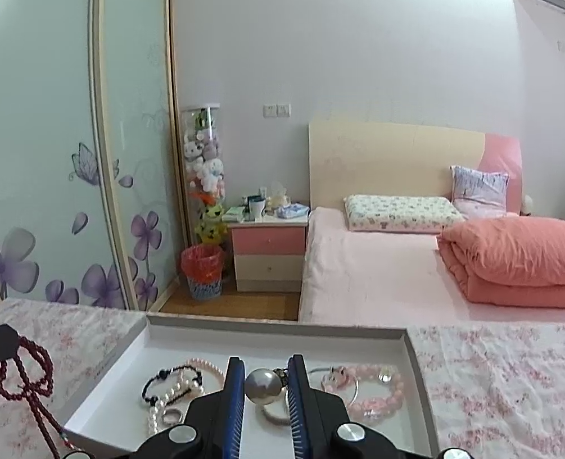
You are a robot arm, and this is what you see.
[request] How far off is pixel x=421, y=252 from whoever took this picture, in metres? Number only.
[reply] 1.493
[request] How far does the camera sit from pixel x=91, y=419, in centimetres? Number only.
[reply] 26.9
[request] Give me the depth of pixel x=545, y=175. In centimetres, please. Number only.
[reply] 201.1
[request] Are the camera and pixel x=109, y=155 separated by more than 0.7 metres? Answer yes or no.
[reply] yes
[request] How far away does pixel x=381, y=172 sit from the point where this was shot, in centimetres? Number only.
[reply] 211.3
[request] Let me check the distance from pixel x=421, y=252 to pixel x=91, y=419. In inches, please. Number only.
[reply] 58.2
